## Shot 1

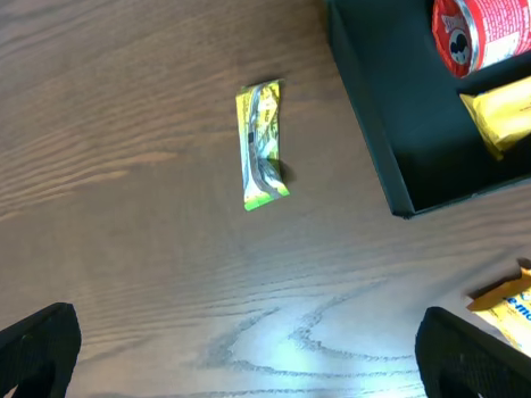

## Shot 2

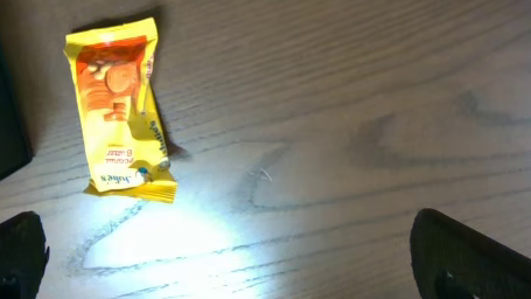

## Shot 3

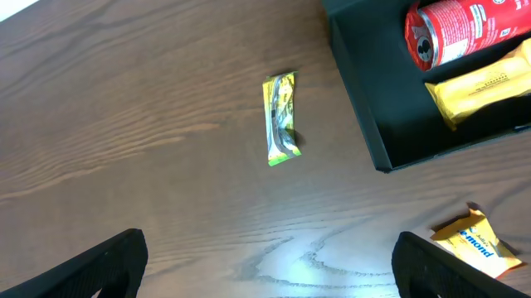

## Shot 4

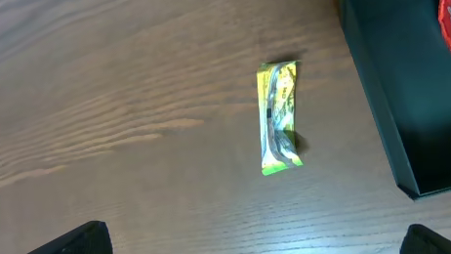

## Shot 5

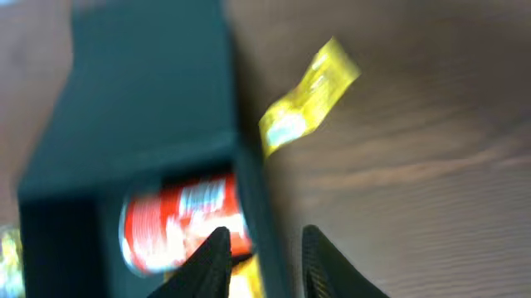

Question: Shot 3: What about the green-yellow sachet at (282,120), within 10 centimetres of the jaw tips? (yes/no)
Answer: no

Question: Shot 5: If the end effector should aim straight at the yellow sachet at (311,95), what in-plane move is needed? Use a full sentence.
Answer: The alignment correction needed for the yellow sachet at (311,95) in the gripper's own frame is 4 centimetres right and 1 centimetre up.

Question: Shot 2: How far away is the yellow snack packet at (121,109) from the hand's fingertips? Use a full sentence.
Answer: From the end effector fingertips to the yellow snack packet at (121,109) it is 16 centimetres.

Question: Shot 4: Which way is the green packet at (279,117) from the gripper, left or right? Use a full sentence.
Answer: Relative to the gripper, the green packet at (279,117) is on the right.

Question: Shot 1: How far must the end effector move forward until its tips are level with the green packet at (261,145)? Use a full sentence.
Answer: The along-axis distance from the fingertips to the green packet at (261,145) works out to 26 centimetres.

